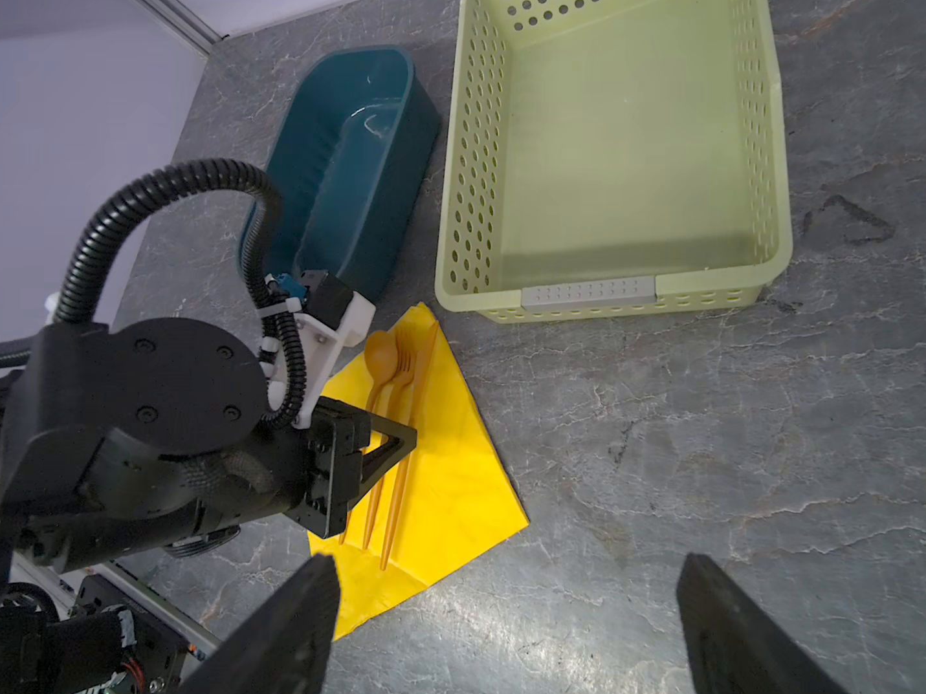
How far are the pincers' tips from the pale green perforated basket near (618, 176), in cm? Reply in plain English.
The Euclidean distance from the gripper fingertips to the pale green perforated basket near (618, 176) is 31.8 cm.
